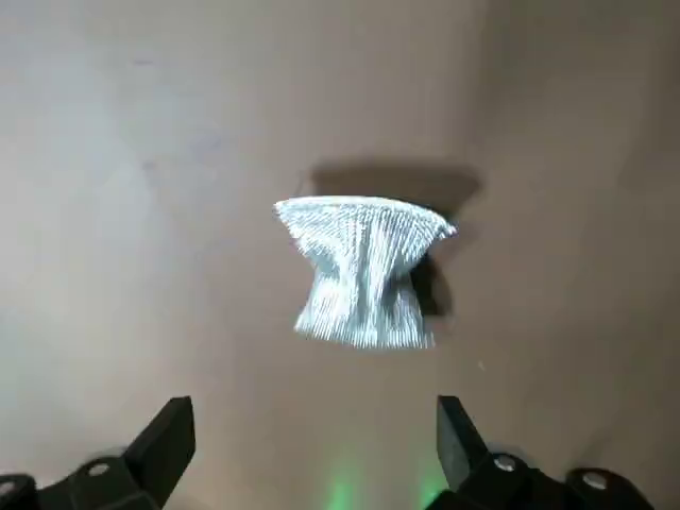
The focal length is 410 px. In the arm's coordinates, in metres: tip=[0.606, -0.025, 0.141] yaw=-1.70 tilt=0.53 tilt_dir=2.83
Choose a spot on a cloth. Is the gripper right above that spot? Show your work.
Cloth: pixel (364, 271)
Spot straight below the gripper: (345, 243)
Offset right in the image ~ 0.013 m
Offset up in the image ~ -0.020 m
Image right, in the arm's axes = (cos(yaw), sin(yaw)) = (cos(-1.70), sin(-1.70)) = (-0.129, -0.992)
Image up, in the arm's axes = (-sin(yaw), cos(yaw)) = (0.992, -0.129)
Move = offset right * image right + offset up * image up = 0.013 * (-0.129, -0.992) + (-0.020) * (0.992, -0.129) = (-0.022, -0.010) m
Target = tip + move = (0.606, -0.025) + (-0.022, -0.010) = (0.584, -0.035) m
Distance to move = sqrt((-0.022)**2 + (-0.010)**2) = 0.024 m
Lined up (within 0.02 m)? 0.024 >= 0.02, so no
